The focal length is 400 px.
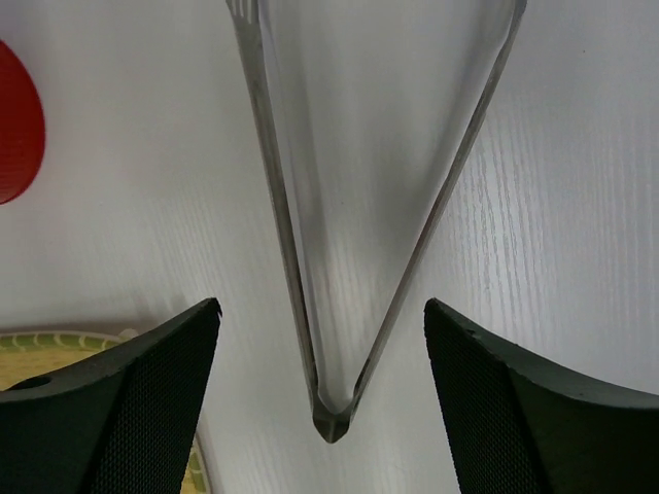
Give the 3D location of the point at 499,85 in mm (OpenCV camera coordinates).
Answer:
(80, -78, 188)

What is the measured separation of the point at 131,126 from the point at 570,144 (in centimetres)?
22.7

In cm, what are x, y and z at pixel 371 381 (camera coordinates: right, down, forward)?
(2.4, 7.6, 23.5)

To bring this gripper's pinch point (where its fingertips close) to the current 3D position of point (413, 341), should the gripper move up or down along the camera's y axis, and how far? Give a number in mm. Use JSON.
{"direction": "down", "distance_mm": 31}

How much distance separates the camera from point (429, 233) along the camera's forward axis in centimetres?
21.0

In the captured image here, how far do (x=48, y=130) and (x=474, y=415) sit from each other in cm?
26.1

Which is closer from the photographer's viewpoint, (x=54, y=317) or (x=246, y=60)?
(x=246, y=60)

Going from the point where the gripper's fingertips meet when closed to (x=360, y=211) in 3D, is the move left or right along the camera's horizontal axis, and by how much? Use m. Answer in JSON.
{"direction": "right", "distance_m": 0.020}

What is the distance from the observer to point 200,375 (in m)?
0.127

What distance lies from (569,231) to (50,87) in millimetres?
288

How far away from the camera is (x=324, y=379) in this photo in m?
0.240

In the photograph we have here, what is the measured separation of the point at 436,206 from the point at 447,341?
0.100m

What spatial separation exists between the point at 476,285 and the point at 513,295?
0.065 feet

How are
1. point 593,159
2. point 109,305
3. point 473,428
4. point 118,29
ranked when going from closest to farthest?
point 473,428 < point 593,159 < point 118,29 < point 109,305

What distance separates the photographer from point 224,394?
0.254 metres

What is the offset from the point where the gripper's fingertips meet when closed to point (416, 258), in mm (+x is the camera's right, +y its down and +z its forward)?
(50, -16, 65)

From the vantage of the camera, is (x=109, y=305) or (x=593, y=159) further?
(x=109, y=305)

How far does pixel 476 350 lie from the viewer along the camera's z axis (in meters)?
0.098

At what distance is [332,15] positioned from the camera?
19.3 centimetres

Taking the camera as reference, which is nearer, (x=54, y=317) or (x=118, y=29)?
(x=118, y=29)

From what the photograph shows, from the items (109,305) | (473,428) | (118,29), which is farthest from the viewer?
(109,305)

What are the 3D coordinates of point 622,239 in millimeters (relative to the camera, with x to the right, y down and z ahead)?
(144, -6, 196)

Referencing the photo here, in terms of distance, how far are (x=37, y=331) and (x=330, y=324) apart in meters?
0.190

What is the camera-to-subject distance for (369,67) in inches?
7.70

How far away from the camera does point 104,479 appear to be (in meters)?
0.073

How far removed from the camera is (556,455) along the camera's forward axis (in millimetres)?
64

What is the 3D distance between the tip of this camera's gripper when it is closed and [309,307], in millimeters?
82
